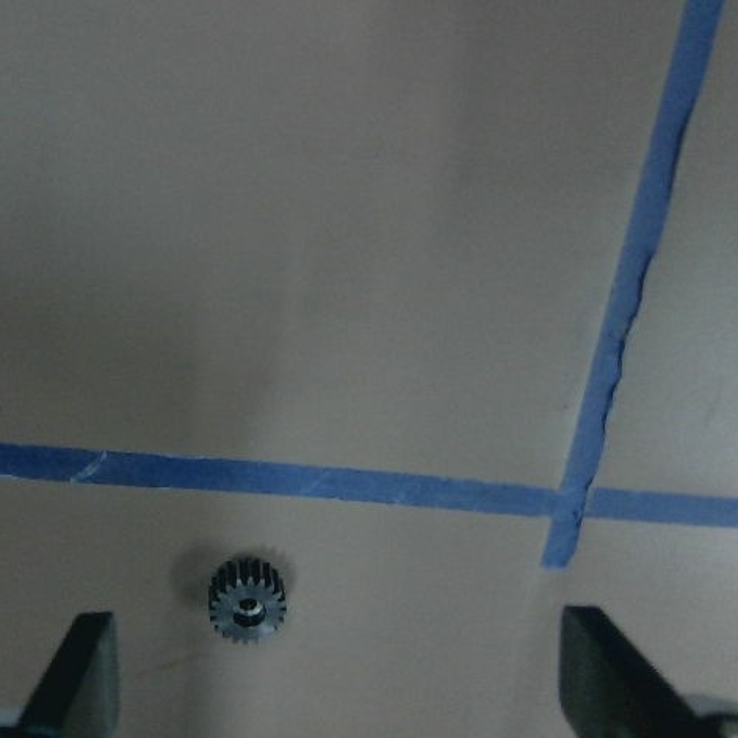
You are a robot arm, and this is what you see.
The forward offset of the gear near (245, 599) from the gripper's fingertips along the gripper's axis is 4.2 cm.
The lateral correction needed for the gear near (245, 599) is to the left.
